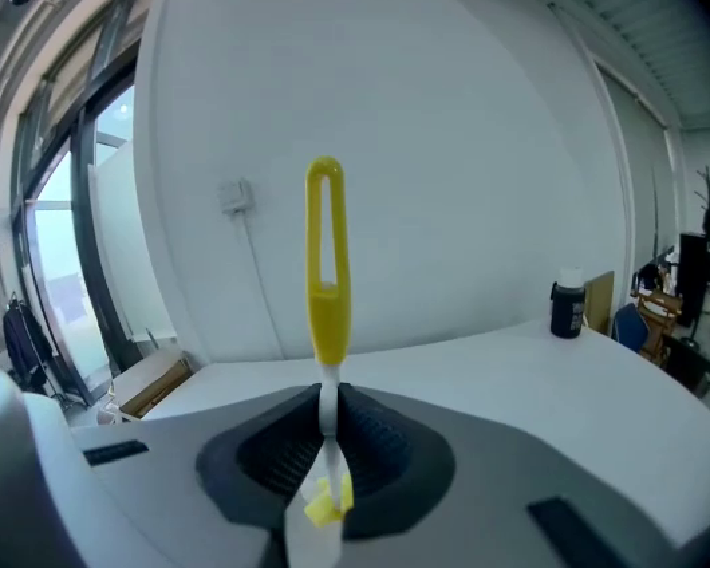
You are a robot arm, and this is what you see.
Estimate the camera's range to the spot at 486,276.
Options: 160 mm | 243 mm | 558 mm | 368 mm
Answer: 558 mm
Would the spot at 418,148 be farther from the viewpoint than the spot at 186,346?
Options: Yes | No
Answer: No
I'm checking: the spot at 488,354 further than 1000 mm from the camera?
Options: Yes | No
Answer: No
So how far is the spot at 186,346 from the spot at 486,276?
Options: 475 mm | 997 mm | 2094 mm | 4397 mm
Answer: 997 mm
